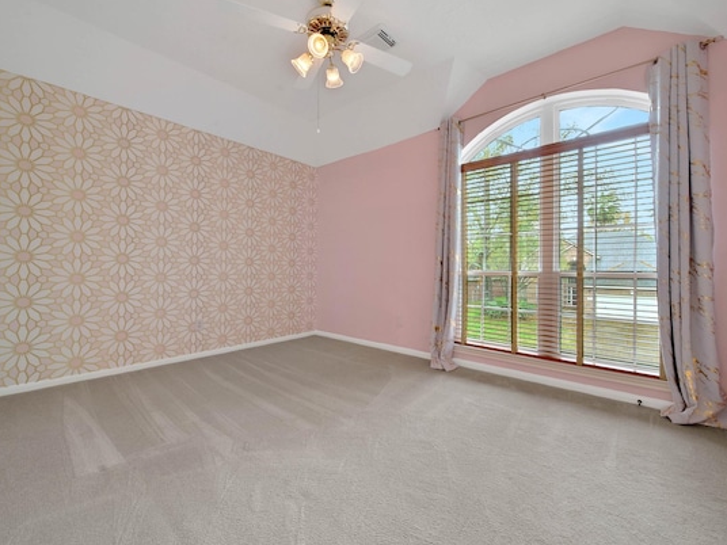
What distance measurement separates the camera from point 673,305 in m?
2.09

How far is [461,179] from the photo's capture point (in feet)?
10.9

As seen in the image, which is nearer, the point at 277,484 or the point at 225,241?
the point at 277,484

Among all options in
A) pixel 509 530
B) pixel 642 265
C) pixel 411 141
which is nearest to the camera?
pixel 509 530

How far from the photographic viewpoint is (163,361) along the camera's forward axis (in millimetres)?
3270

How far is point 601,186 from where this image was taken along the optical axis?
2.50 meters

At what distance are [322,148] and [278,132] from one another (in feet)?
2.18

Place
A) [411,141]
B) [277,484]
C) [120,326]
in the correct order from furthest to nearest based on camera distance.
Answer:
[411,141] > [120,326] > [277,484]

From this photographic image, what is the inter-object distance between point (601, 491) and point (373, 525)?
1.06 meters

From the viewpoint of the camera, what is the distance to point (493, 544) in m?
1.15

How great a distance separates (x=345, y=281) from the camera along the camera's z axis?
14.5 feet

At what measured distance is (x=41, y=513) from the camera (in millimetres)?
1301

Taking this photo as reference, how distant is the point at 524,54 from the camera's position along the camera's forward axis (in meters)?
2.74

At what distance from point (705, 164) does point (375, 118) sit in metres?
2.89

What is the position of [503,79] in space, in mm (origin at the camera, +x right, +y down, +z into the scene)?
(1351, -1858, 2998)

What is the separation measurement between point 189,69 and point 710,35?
414cm

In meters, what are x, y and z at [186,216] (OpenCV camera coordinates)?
(-1.90, -0.61, 3.41)

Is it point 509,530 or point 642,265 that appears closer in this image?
point 509,530

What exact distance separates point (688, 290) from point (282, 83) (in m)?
3.83

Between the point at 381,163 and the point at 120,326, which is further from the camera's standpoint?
the point at 381,163

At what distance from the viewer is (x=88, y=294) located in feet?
9.28

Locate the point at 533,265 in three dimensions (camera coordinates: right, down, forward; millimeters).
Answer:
(1551, -69, 2840)

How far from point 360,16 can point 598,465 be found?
130 inches
